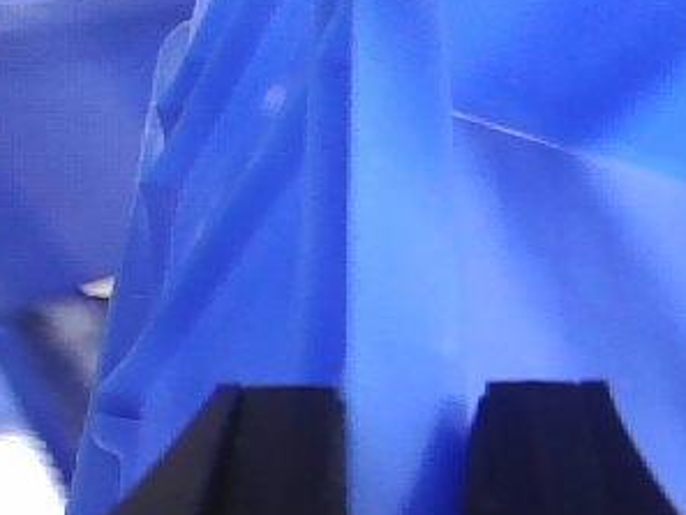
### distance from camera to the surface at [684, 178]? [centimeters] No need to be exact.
42cm

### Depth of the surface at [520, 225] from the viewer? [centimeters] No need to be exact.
36cm

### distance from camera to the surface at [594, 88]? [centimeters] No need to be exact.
38cm

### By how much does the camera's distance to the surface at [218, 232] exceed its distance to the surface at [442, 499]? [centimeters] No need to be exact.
11cm

